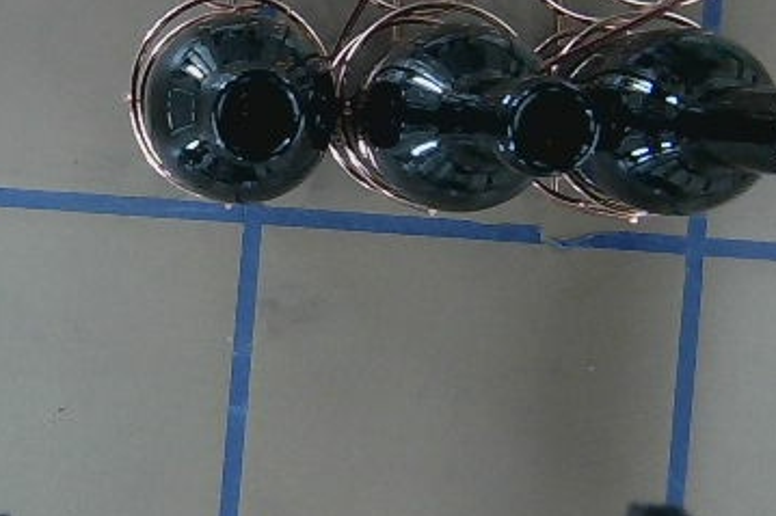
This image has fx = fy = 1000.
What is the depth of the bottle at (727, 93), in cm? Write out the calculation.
Real span ≈ 5.7 cm
Edge pixels: (725, 39), (732, 195)
Span in pixels = sqrt((732 - 725)^2 + (195 - 39)^2) = 156 px
Depth = focal length * real span / span in pixels = 1000 * 5.7 / 156 = 36.5 cm
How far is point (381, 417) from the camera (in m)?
0.530
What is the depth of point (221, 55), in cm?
36.4
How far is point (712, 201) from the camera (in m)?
0.367
